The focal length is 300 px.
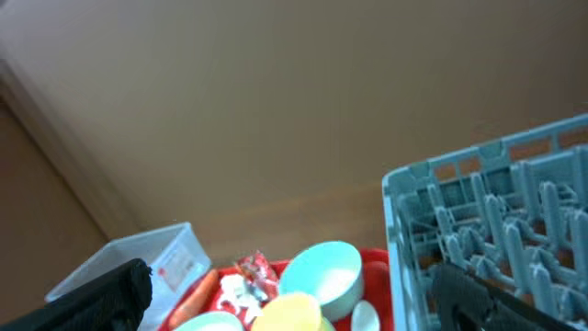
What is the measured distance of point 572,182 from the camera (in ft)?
1.221

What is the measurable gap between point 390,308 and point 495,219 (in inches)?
6.35

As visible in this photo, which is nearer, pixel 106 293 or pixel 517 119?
pixel 106 293

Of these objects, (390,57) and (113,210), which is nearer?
(390,57)

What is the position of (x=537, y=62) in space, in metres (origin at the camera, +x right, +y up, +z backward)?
(0.393, 0.162, -0.472)

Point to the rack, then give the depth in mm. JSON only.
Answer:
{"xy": [496, 211], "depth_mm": 326}

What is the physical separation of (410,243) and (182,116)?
61.3 centimetres

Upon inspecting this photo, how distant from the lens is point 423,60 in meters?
0.524

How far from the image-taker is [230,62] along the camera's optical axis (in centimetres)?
64.9

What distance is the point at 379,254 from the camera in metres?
0.442

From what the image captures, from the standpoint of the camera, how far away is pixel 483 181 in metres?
0.416

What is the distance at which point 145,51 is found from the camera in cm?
70.7

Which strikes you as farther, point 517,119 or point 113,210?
point 113,210

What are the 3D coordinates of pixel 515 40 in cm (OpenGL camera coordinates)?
(35.6, 19.6, -46.8)

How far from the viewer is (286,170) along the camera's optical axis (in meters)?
0.734

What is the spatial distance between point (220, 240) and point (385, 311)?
47.8 cm

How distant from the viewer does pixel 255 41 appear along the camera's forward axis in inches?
23.97

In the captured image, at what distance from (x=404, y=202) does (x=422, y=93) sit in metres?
0.224
